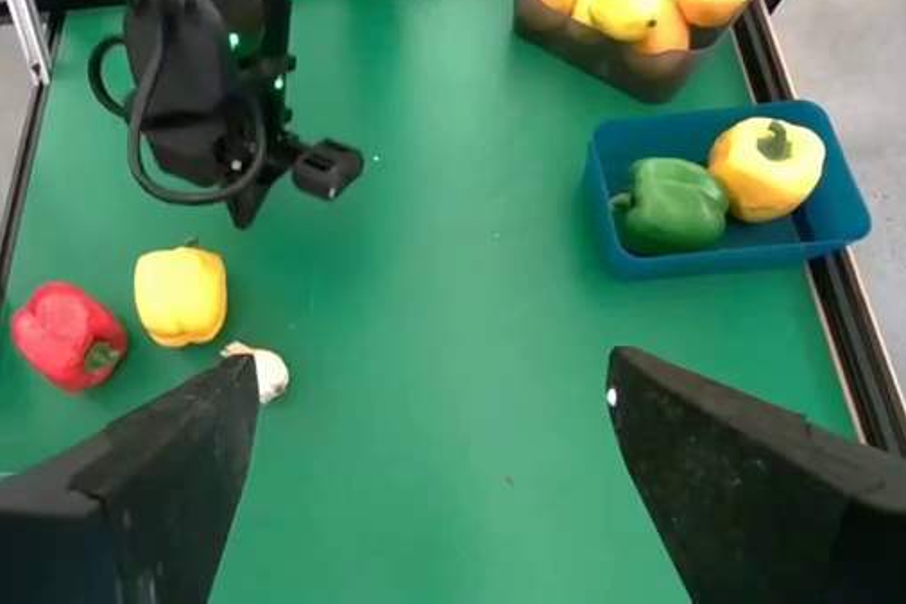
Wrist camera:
[request] Measured side to side, is the tiny red pepper at (70, 336) larger than 6 cm?
A: Yes
B: No
[reply] A
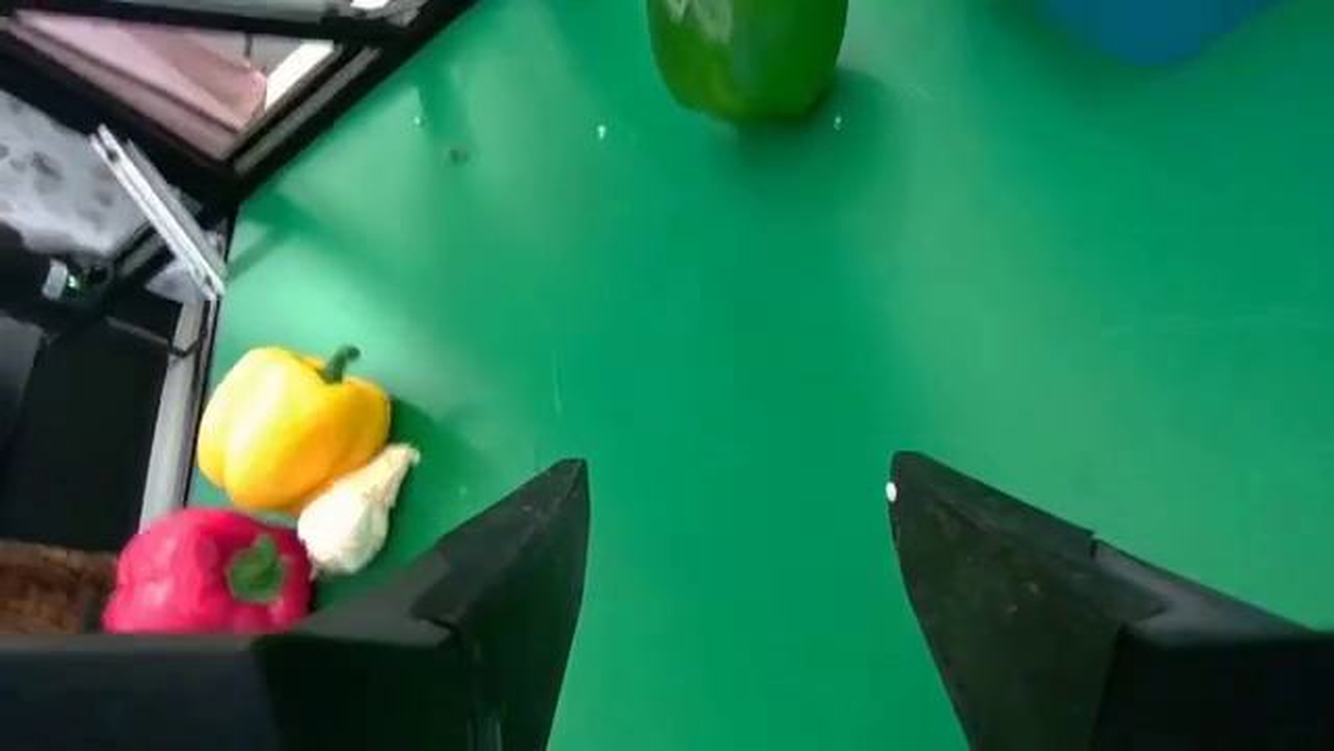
[request] Measured side to side, is the yellow pepper at (294, 426) larger than 17 cm?
A: No
B: Yes
[reply] A
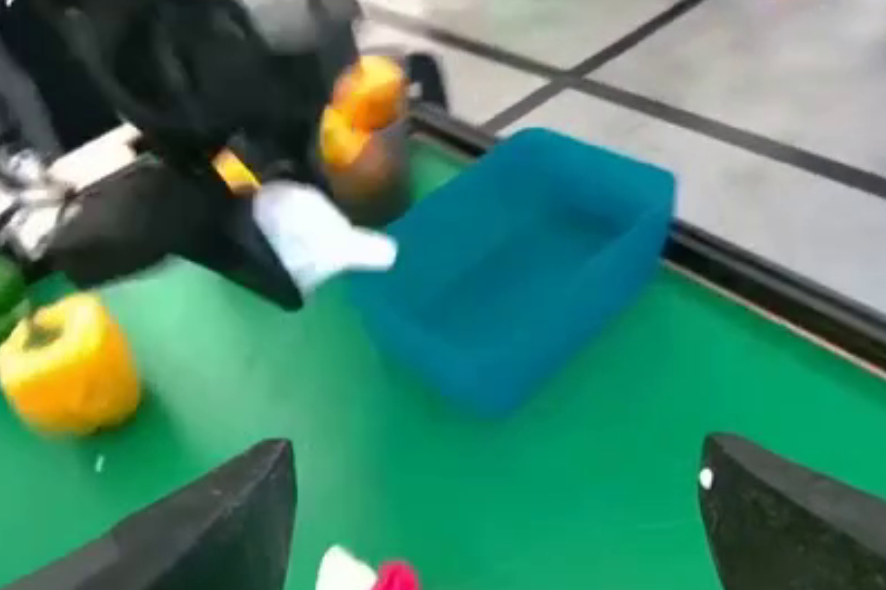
[request] Measured side to side, is the blue bin larger than 5.7 cm?
A: Yes
B: No
[reply] A
